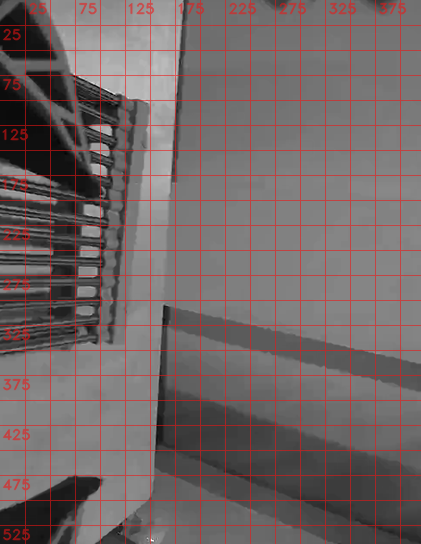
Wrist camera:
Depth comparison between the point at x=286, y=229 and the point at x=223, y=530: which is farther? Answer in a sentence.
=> Looking at the point at x=286, y=229 and the point at x=223, y=530, the one further back is the point at x=223, y=530.
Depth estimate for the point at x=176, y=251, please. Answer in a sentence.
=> In this image, the depth of the point at x=176, y=251 is roughly 1.69 m.
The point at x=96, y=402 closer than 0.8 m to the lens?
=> Yes
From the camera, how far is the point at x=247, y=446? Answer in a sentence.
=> The estimated depth of the point at x=247, y=446 from the camera is 1.84 m.
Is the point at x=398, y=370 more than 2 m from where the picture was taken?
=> No
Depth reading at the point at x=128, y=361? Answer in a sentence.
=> Judging by eye, the point at x=128, y=361 is 0.54 m from the camera.
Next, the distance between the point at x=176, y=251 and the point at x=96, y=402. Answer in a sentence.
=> A straight line from the point at x=176, y=251 to the point at x=96, y=402 would be 1.21 m long.
